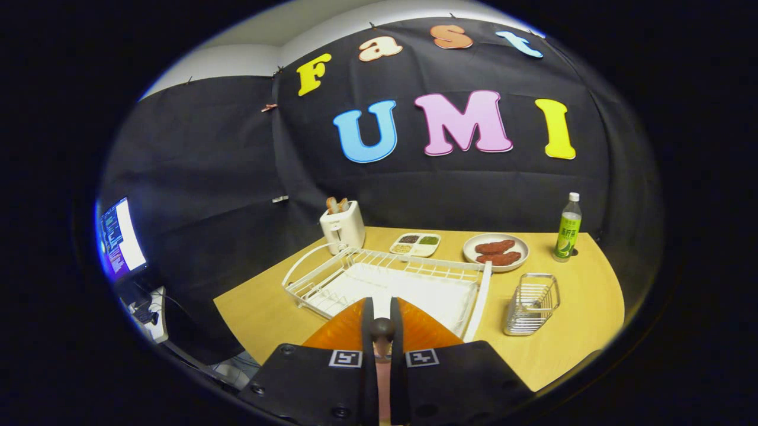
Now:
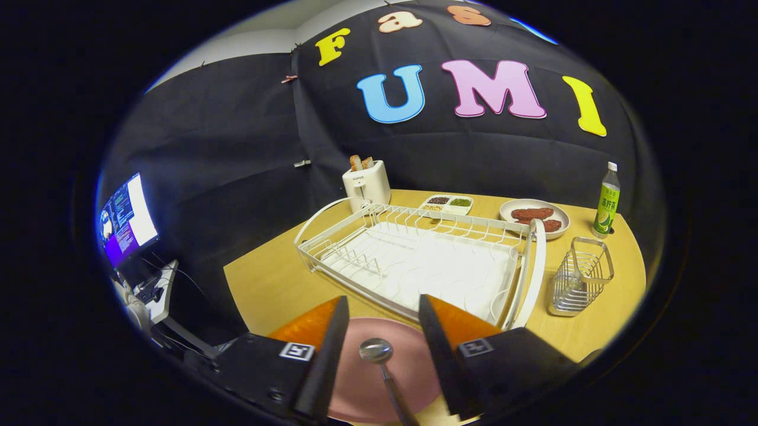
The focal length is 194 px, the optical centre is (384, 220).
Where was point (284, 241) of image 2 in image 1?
[268, 278]
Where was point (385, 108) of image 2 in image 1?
[360, 147]
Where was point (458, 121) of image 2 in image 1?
[427, 160]
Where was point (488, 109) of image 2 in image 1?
[456, 147]
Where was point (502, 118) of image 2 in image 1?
[469, 155]
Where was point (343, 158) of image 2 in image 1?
[319, 195]
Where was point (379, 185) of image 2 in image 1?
[354, 228]
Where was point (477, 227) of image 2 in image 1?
[439, 268]
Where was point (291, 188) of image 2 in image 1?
[270, 222]
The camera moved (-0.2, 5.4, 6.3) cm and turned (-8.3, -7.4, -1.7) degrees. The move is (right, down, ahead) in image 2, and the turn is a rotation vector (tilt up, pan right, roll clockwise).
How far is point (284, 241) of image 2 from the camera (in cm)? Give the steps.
Same point in image 1: (268, 278)
Lens distortion: too large to triangulate
Depth by eye ≈ 62.5 cm
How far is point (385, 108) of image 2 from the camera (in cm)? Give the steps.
Same point in image 1: (360, 147)
Lens distortion: too large to triangulate
Depth by eye ≈ 69.3 cm
